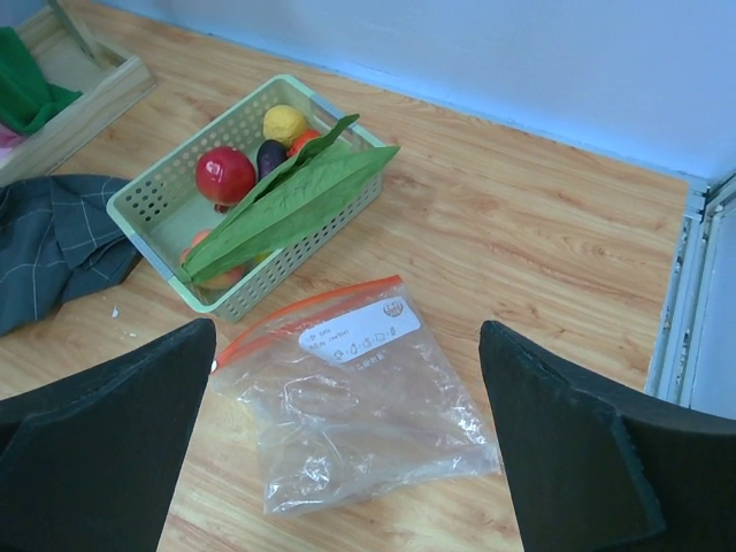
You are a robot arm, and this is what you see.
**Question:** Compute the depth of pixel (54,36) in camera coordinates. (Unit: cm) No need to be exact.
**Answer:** 77 cm

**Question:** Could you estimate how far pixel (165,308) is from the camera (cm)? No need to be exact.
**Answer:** 57 cm

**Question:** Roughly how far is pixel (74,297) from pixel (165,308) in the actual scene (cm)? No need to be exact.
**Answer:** 12 cm

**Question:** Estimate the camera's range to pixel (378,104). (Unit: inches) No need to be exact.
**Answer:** 27 in

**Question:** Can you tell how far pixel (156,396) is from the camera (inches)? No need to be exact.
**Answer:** 4 in

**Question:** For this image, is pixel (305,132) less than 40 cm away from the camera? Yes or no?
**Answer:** No

